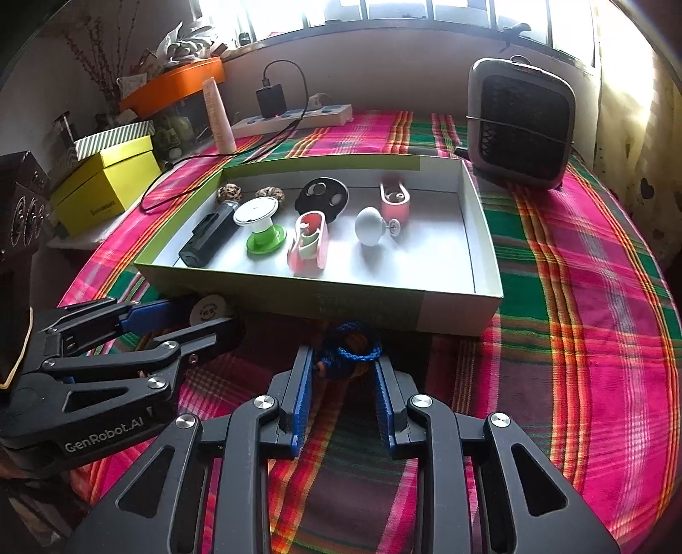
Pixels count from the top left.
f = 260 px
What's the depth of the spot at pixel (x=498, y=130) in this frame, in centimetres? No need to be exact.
Close to 19 centimetres.

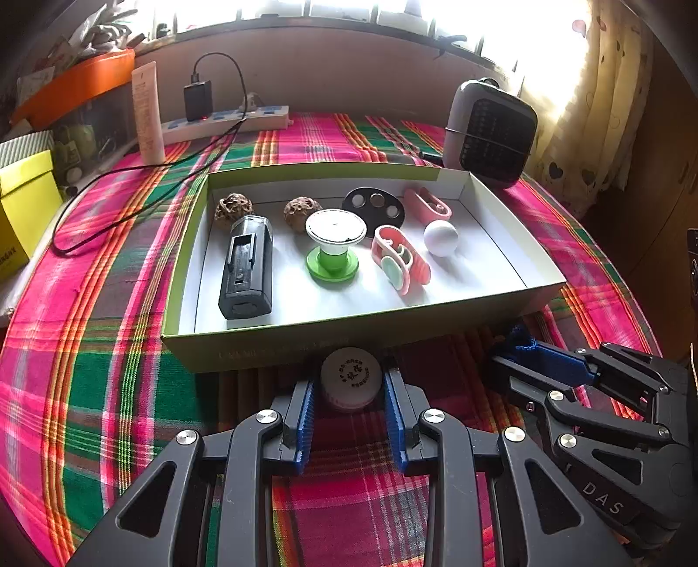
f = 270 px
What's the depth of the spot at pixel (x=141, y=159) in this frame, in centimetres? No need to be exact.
Close to 28 centimetres.

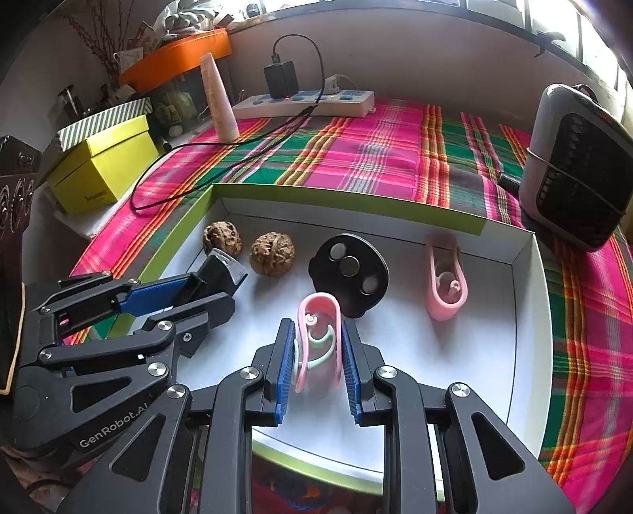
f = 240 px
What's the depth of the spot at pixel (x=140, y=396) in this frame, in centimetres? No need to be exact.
Close to 6 centimetres.

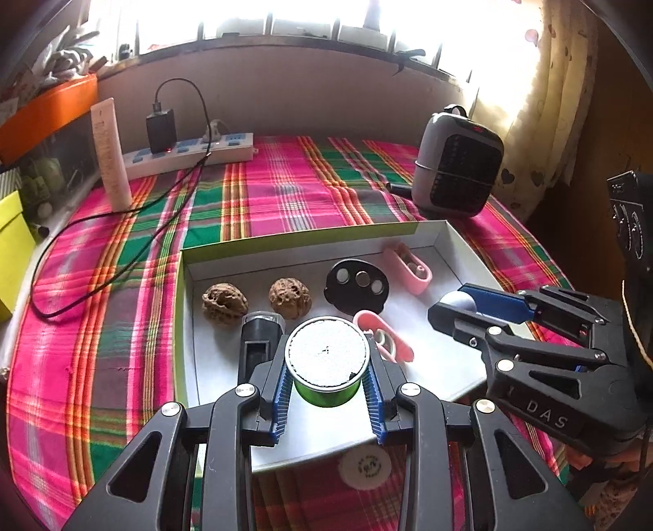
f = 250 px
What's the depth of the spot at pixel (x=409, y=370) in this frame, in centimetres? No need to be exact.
Close to 16 centimetres.

